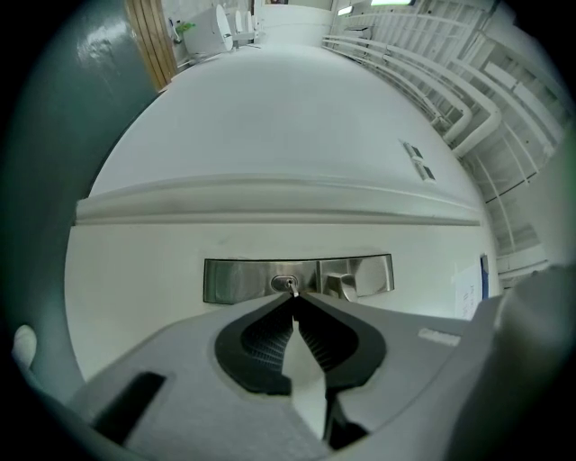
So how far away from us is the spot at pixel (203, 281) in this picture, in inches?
About 6 inches
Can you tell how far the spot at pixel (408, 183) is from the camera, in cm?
About 31 centimeters
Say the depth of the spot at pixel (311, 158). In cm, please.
About 27 centimeters
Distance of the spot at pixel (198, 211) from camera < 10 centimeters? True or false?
False
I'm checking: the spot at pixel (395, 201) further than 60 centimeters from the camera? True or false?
False
